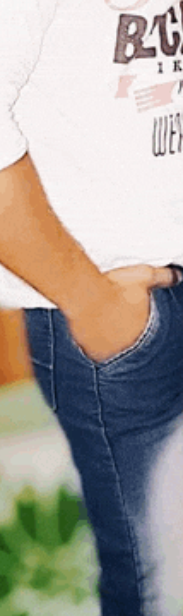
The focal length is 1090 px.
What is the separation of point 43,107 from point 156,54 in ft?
0.41

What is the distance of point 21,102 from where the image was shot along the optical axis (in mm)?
1042

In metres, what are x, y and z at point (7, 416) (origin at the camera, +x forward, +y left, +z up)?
(1.22, 0.09, -0.12)

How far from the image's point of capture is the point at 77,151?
1.06 meters

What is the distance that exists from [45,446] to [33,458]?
0.07ft

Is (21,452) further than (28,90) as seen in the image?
Yes

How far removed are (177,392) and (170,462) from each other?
0.08m

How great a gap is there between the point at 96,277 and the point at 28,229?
0.10 metres

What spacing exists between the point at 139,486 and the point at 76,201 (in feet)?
1.01

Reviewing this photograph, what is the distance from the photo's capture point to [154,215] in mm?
1107

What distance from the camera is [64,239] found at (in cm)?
104

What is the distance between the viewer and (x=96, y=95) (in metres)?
1.04

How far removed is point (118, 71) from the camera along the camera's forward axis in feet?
3.39

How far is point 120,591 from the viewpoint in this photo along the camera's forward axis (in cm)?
124

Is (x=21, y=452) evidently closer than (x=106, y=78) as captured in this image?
No

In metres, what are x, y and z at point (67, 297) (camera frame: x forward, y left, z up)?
(1.05, 0.02, 0.01)

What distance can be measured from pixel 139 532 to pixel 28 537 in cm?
16

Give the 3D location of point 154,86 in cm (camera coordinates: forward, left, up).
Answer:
(107, -6, 22)

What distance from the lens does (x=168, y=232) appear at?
1.12m

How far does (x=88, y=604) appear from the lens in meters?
1.28

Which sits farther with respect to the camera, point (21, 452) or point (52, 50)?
point (21, 452)
